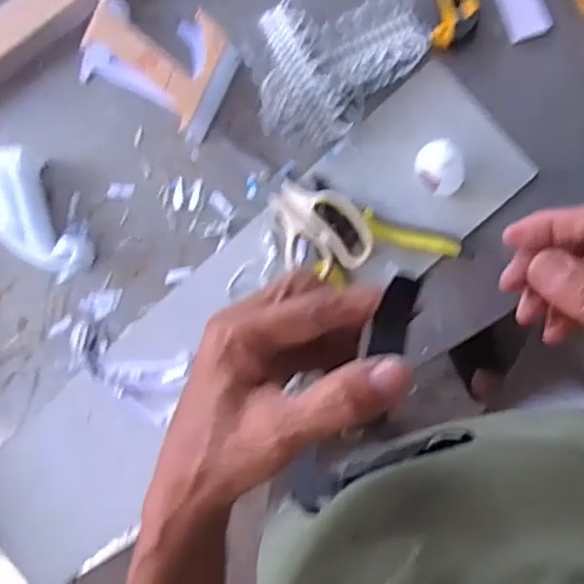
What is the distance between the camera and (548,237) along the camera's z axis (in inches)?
12.92

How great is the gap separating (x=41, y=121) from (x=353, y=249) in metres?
0.330

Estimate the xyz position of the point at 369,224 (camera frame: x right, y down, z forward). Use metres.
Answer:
(0.069, -0.059, 0.564)

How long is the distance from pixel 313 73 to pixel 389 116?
0.267 ft

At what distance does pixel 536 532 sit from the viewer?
0.299 meters

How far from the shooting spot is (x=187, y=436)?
0.965ft

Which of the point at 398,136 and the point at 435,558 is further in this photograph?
the point at 398,136

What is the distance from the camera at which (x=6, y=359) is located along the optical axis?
2.081 feet

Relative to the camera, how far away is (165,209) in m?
0.614

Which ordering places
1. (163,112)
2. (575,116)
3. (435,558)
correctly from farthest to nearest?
(163,112) → (575,116) → (435,558)

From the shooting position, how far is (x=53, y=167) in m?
0.641

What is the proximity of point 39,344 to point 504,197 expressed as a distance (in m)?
0.458

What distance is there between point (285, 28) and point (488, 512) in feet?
1.437

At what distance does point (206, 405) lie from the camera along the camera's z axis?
293 mm

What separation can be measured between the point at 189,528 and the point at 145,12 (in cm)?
50.1

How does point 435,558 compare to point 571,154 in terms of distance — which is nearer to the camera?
point 435,558

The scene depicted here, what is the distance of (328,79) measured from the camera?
0.554 metres

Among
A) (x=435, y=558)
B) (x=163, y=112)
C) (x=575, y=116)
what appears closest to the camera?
(x=435, y=558)

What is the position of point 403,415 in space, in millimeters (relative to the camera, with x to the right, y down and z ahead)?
(244, 269, 1390)

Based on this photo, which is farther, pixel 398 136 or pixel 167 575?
pixel 398 136

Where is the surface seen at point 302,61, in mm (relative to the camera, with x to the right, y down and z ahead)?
(10, -199, 560)

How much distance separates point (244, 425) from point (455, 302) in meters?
0.331

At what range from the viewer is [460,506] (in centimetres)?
32.2
